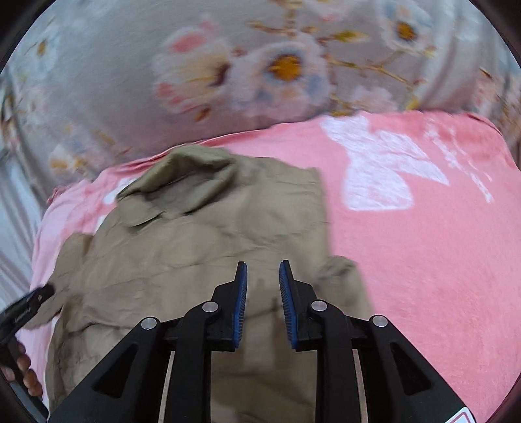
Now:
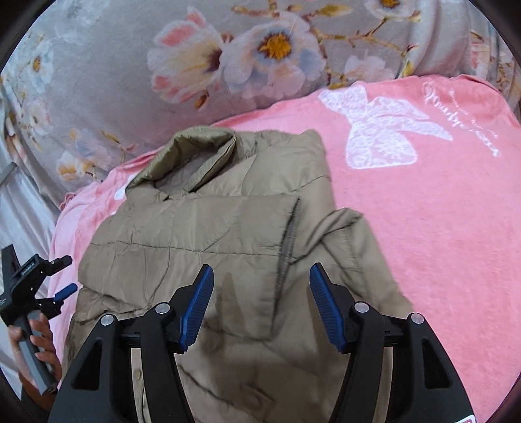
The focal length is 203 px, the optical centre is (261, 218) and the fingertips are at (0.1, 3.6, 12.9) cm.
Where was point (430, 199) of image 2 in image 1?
[420, 247]
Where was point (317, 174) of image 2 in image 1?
[318, 220]
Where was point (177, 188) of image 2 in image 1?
[171, 205]
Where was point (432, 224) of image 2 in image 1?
[419, 273]
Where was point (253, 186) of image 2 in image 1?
[251, 220]
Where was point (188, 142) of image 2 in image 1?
[187, 159]
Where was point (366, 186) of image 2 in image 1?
[360, 229]
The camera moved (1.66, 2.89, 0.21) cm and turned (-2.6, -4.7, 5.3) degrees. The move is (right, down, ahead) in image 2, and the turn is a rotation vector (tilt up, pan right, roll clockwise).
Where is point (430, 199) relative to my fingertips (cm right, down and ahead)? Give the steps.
Same point in image 1: (420, 247)
Lens distortion: too large to triangulate
Estimated depth: about 16.5 cm
Right of the camera: about 18.7 cm
Down from the camera: about -2.0 cm
Offset = (right, down, depth) - fingertips = (18.7, -2.0, 16.5) - (0.1, 3.6, 12.9) = (18.6, -5.6, 3.6) cm
Between the fingers? no
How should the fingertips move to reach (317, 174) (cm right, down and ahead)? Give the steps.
Same point in image 1: (318, 220)
Lens distortion: small
Corrected for the turn = (318, 220) rotated by (2.6, 4.7, -5.3) degrees = (336, 205)
Shift in y = 205 - 174 = 31 px
Pixels from centre = 205 - 218 = -13 px
Depth = (focal length * move down - pixels from centre * move ahead) / shift = (203 * 2.89 - (-13) * 0.21) / 31 = (586.67 - (-2.73)) / 31 = 589.4 / 31 = 19.0 cm
Right of the camera: about 5.5 cm
Down from the camera: about -4.3 cm
Offset = (right, down, depth) - fingertips = (5.5, -4.3, 19.0) - (0.1, 3.6, 12.9) = (5.4, -7.9, 6.1) cm
Between the fingers? no
